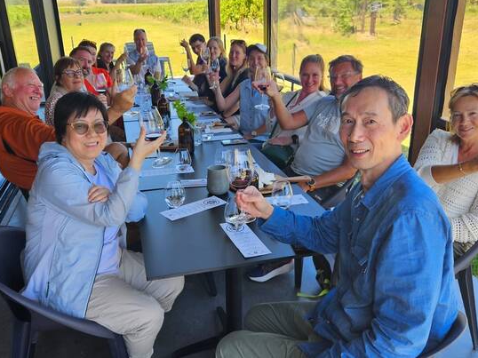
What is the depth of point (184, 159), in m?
2.66
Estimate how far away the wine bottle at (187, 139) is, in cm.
282.8
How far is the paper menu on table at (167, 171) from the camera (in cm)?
258.4
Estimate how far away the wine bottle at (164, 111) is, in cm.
379.3
